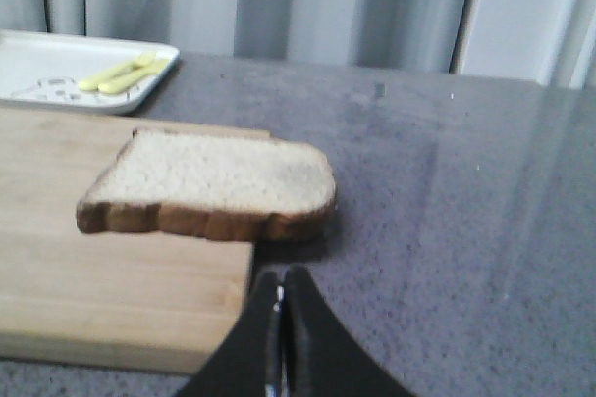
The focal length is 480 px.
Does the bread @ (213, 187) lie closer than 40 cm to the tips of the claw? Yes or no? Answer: Yes
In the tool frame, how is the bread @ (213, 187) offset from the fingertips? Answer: 4.2 cm left, then 3.3 cm down, then 15.8 cm forward
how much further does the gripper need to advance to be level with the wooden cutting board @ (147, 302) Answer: Approx. 8.0 cm
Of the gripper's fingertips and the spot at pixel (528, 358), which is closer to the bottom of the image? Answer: The spot at pixel (528, 358)
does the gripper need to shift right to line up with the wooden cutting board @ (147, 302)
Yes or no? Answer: No
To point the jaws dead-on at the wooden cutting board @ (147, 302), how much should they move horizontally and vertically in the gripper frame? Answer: 6.1 cm left, then 5.6 cm down
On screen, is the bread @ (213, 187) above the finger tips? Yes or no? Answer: Yes
